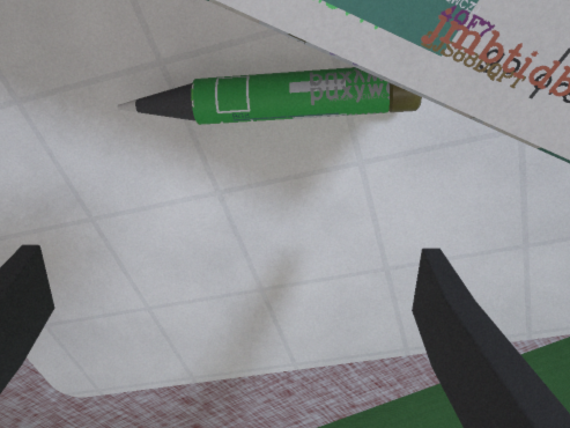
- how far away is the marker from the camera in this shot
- 152 mm
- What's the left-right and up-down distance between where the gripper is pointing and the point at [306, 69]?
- 21 mm right, 35 mm up
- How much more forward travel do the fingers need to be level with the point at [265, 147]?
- 65 mm
